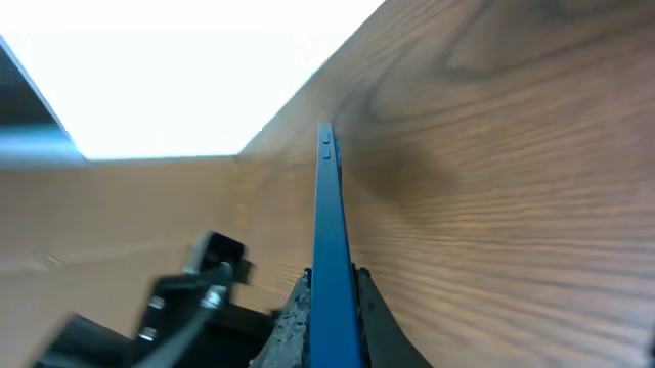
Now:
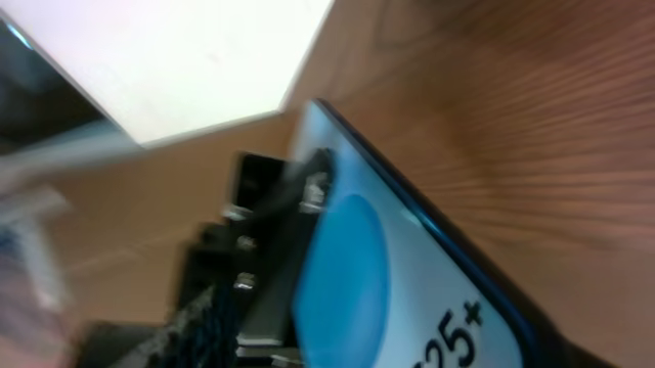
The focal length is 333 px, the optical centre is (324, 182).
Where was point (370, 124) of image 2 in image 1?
[312, 194]
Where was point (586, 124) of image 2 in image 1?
[458, 246]
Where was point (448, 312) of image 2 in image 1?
on the gripper
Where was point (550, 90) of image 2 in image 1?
[440, 215]
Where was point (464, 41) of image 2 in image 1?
[390, 158]
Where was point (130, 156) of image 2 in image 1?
[70, 165]
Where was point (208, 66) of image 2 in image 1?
[177, 109]
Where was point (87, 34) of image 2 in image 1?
[72, 64]
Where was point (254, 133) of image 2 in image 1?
[205, 169]
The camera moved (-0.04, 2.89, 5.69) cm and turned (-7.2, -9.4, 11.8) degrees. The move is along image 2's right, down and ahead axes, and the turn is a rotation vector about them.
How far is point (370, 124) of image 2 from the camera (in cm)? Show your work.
Same point in image 1: (312, 194)
Lens distortion: small
Corrected for the turn = (312, 194) rotated by (7.2, 9.4, -11.8) degrees = (365, 149)
Shift in y = 149 - 124 = 25 px
Pixels from centre = 149 - 182 = -33 px
Depth = (focal length · move down - pixels from centre · move ahead) / shift = (333 · 2.89 - (-33) · 5.69) / 25 = (962.37 - (-187.77)) / 25 = 1150.14 / 25 = 46.0 cm
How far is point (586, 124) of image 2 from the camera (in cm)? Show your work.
Same point in image 1: (458, 246)
Lens distortion: small
Corrected for the turn = (458, 246) rotated by (7.2, 9.4, -11.8) degrees = (531, 171)
Shift in x = 531 - 586 = -55 px
Pixels from centre = 531 - 324 = 207 px
Depth = (focal length · move right - pixels from centre · move ahead) / shift = (333 · (-0.04) - 207 · 5.69) / (-55) = (-13.32 - 1177.83) / (-55) = -1191.15 / (-55) = 21.7 cm
